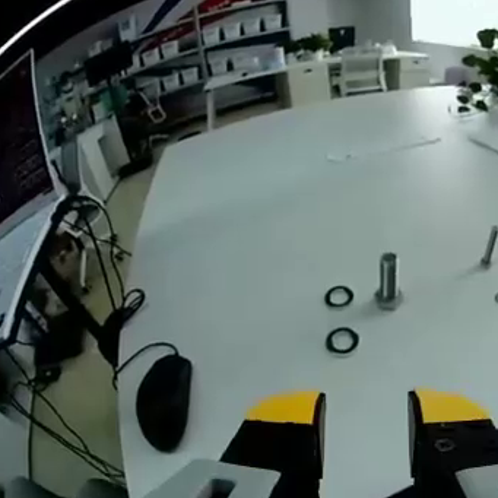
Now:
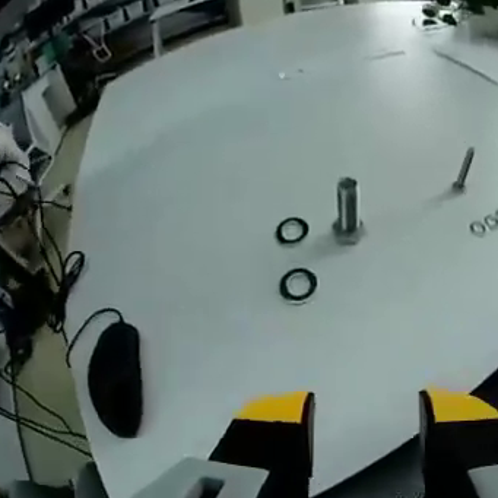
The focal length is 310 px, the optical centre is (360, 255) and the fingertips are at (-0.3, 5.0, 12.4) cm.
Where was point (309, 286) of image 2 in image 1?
[352, 343]
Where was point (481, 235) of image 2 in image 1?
out of view
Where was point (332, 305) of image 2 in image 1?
[371, 360]
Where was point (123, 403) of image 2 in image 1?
[169, 424]
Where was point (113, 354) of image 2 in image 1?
[165, 380]
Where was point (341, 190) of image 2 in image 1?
[383, 263]
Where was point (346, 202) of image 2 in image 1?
[388, 273]
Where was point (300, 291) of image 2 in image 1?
[343, 346]
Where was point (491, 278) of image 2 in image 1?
out of view
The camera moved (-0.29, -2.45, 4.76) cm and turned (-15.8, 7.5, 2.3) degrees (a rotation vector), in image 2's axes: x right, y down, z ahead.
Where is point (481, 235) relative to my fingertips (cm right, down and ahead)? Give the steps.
In image 1: out of view, so can't triangulate
Depth by eye ~ 31.9 cm
Right of the camera ~ 13.1 cm
Down from the camera ~ -2.1 cm
From the fingertips = (right, down, depth) - fingertips = (13.1, -2.1, 31.9) - (-0.3, 5.0, 12.4) = (13.4, -7.1, 19.5) cm
Is that point where the fingertips would close? no
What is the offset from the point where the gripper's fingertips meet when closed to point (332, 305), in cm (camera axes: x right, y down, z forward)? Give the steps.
In image 1: (371, 360)
Lens distortion: too large to triangulate
Depth by eye ~ 27.4 cm
Right of the camera = (x - centre x) * depth / focal length = (332 - 360) * 27.4 / 310 = -2.5 cm
Down from the camera = (y - centre y) * depth / focal length = (305 - 255) * 27.4 / 310 = 4.4 cm
From the fingertips = (right, down, depth) - fingertips = (-2.5, 4.4, 27.4) - (-0.3, 5.0, 12.4) = (-2.2, -0.6, 15.0) cm
Is that point where the fingertips would close? no
